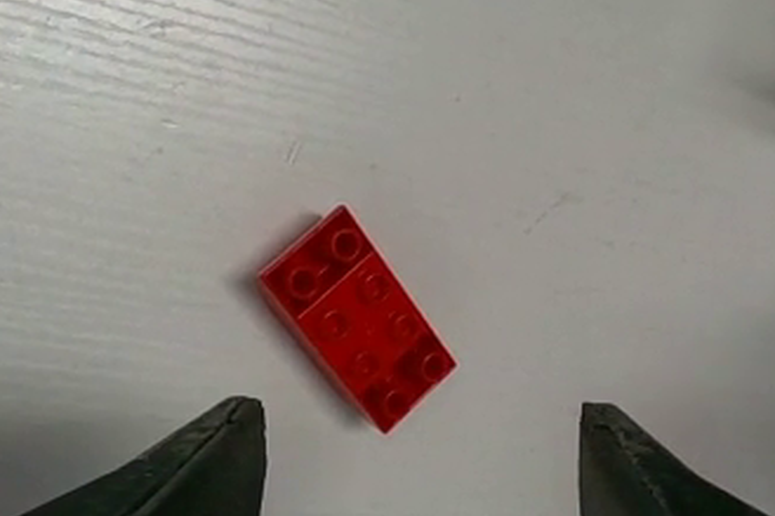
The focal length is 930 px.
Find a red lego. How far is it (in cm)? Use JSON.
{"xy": [330, 286], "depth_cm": 26.1}
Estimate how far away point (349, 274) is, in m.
0.262
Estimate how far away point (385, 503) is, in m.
0.304
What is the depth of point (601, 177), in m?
0.329
